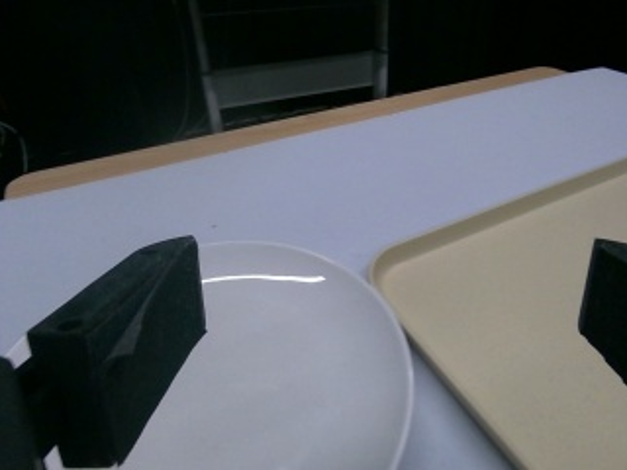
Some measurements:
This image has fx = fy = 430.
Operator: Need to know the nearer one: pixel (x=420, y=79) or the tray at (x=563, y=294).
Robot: Going with the tray at (x=563, y=294).
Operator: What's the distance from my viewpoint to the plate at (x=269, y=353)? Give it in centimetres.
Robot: I'd estimate 23.3 centimetres.
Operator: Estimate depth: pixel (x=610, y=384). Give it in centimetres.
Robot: Pixel (x=610, y=384) sits about 20.1 centimetres away.
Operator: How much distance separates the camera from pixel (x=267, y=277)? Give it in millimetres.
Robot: It's 278 millimetres away.
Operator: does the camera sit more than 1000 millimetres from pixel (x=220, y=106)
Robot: Yes
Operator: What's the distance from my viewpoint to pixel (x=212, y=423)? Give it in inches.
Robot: That's 8.0 inches.
